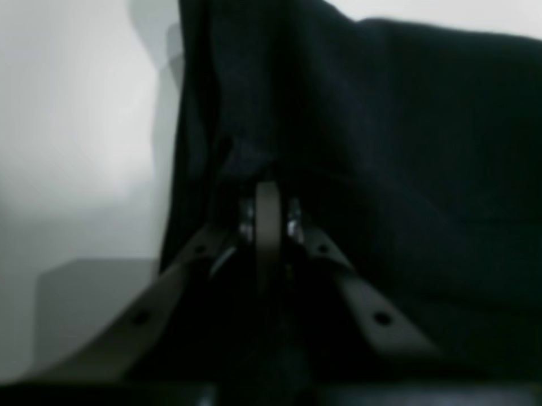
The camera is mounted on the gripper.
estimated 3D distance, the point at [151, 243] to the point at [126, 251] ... 1.0 cm
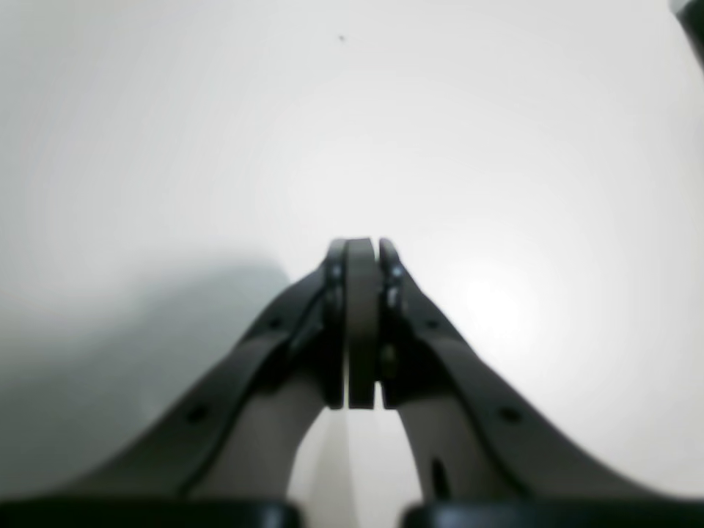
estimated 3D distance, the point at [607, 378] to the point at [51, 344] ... 19.9 cm
